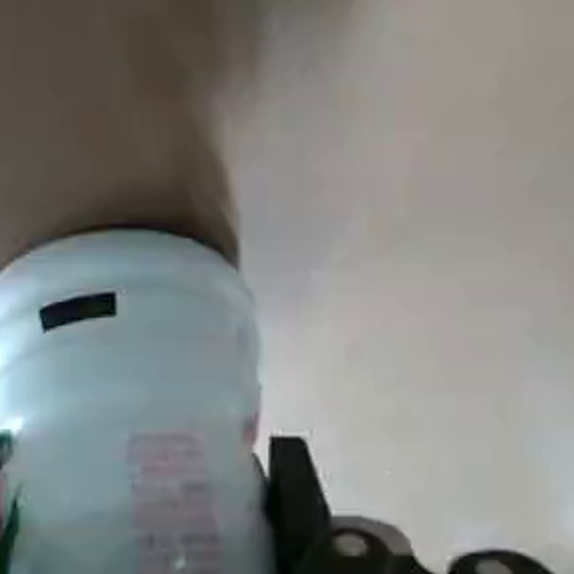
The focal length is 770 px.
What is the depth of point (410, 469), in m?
0.33
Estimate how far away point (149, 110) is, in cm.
12.6
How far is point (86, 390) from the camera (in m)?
0.13
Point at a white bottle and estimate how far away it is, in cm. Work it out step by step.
Pixel: (114, 340)
Opposite edges: (8, 456), (253, 456)
Apparent size = 253 - 8 = 245 px
True size: about 4.2 cm
Distance from the camera = focal length * true size / apparent size = 770 * 4.2 / 245 = 13.2 cm
